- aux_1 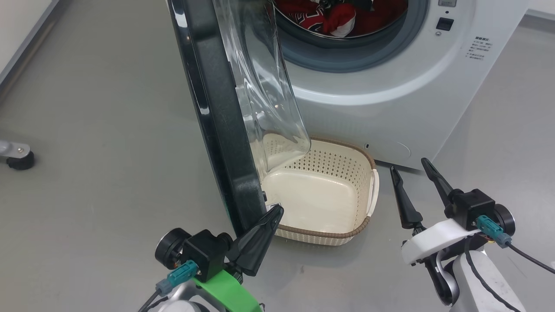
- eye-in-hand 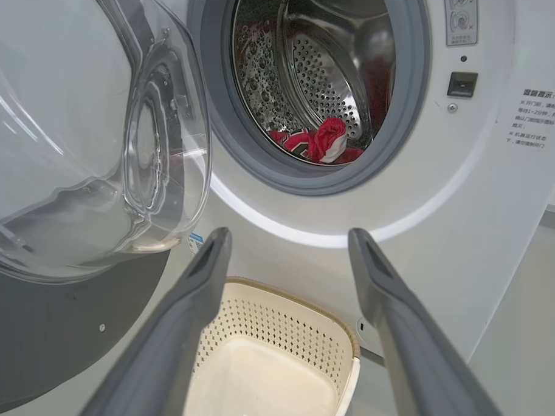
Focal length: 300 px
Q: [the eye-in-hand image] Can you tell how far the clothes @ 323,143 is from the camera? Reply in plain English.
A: It's roughly 45.6 cm from the lens.
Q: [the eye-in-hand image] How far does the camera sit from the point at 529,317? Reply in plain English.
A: Its depth is about 56.1 cm.
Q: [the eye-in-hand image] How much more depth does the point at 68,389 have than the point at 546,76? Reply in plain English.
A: Roughly 26.8 cm.
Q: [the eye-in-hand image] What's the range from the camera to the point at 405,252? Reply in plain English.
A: Roughly 35.2 cm from the viewpoint.
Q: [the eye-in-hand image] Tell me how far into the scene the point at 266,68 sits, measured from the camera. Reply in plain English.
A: Depth: 65.9 cm.
